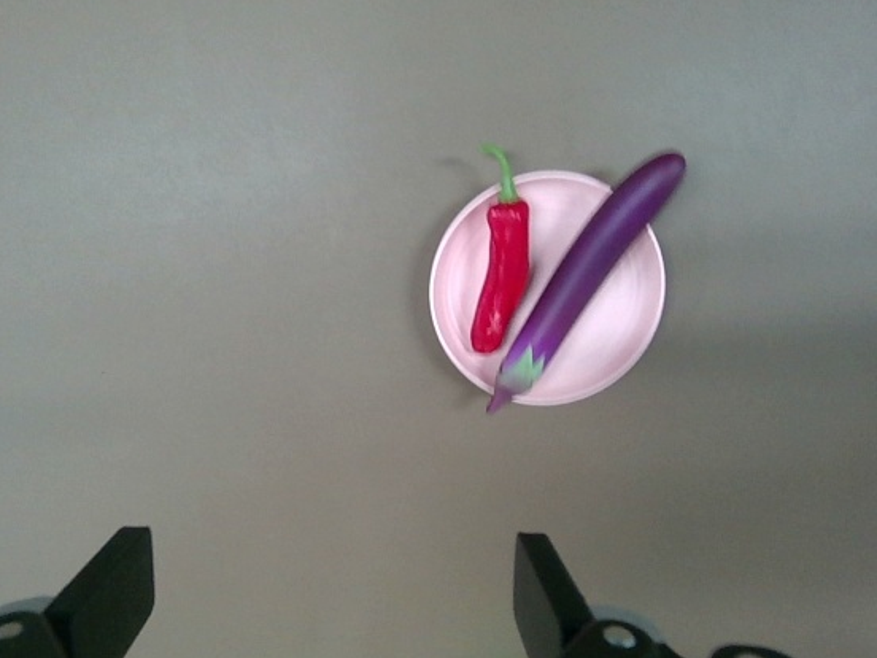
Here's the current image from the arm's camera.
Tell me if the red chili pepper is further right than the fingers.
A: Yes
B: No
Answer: A: Yes
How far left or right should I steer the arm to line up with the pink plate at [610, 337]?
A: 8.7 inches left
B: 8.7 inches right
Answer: B: 8.7 inches right
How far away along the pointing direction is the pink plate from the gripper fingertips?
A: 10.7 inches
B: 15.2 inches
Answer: B: 15.2 inches
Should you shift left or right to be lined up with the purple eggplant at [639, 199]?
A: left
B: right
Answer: B: right
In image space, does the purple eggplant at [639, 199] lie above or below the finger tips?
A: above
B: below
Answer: A: above
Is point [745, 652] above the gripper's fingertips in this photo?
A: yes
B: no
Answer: B: no
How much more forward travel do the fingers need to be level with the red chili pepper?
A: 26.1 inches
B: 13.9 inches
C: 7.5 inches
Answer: B: 13.9 inches
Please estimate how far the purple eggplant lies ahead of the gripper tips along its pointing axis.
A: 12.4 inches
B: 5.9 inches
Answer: A: 12.4 inches
